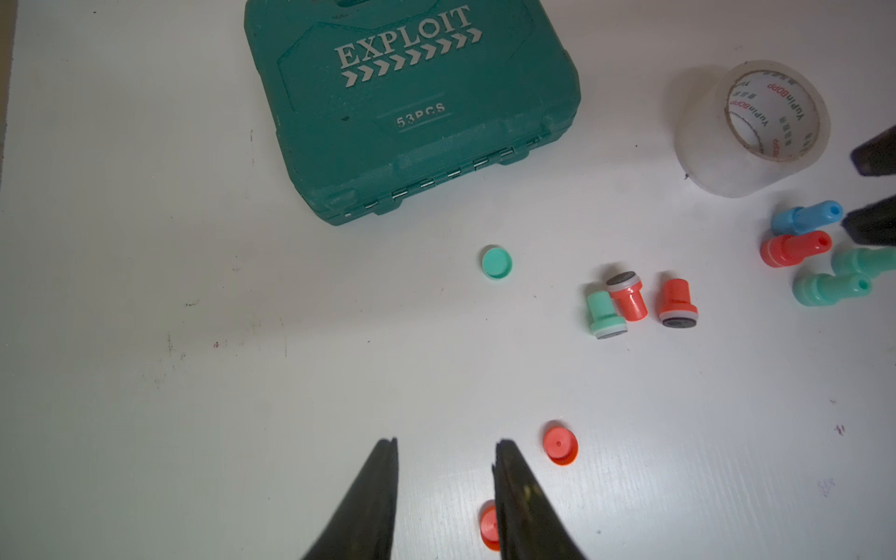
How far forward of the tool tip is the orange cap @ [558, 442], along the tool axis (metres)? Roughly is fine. Roughly 0.11 m
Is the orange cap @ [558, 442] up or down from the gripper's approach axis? Down
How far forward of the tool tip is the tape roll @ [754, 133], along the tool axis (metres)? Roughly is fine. Roughly 0.27 m
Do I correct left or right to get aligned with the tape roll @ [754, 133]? Right
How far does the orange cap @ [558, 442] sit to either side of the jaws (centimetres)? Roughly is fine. 9 cm right
